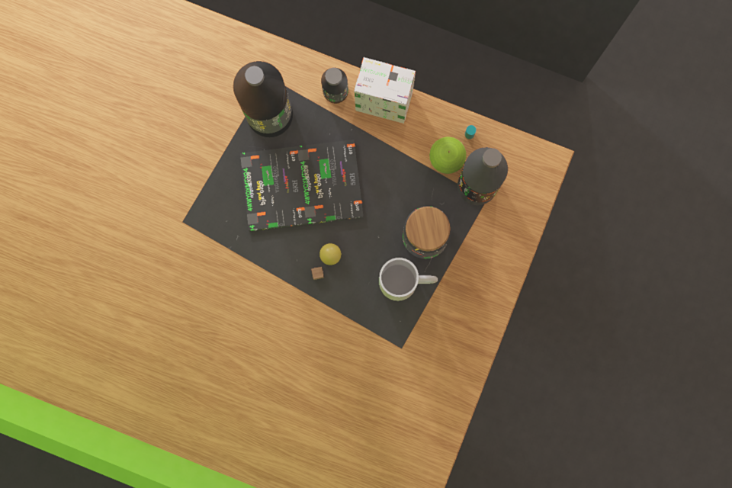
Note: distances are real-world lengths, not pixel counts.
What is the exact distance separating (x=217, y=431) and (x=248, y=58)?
0.708 m

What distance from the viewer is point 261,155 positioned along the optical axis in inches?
93.18

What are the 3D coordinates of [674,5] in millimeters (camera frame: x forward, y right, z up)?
(3054, 749, 579)

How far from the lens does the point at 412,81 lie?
2.235 m

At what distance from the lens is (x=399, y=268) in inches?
92.52

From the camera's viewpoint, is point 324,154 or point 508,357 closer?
point 324,154

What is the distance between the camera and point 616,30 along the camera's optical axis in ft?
8.499

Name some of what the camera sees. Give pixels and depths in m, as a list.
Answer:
- box (383,90): 2.226 m
- ball (330,254): 2.318 m

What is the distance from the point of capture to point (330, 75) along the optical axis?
2272 mm

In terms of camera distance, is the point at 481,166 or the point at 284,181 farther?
the point at 284,181

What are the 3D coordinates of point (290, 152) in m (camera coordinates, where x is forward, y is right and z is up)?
(2.367, -0.143, 0.173)

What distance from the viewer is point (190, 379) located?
2.335m

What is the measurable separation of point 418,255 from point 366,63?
0.366 meters

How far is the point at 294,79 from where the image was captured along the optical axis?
2395 mm

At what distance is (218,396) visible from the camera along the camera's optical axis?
7.648ft

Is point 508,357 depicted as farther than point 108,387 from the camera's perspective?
Yes

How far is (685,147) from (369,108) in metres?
1.019

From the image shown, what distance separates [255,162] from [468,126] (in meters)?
0.406
